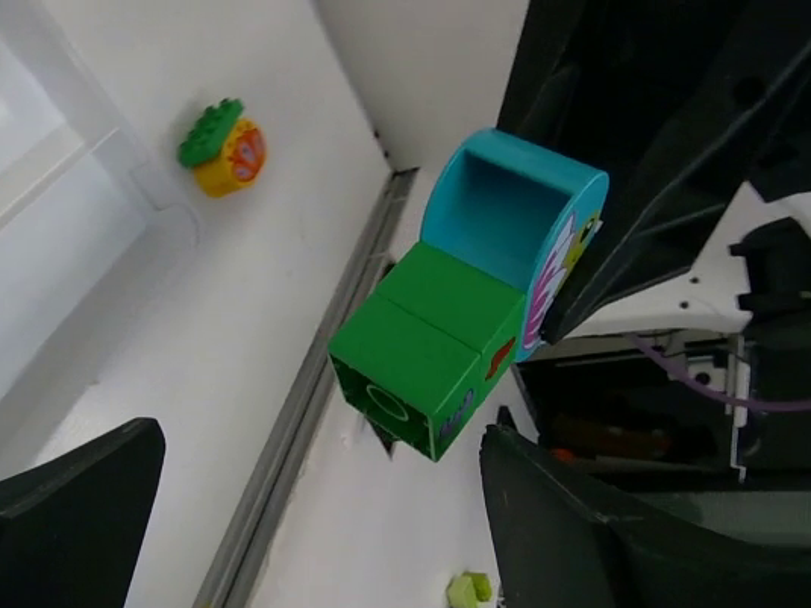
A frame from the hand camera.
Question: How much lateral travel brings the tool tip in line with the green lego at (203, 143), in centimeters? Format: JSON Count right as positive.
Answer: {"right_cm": -9}

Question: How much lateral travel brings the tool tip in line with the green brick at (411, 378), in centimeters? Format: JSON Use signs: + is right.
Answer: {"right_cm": 2}

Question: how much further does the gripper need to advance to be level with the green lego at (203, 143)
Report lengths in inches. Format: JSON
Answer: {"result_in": 12}

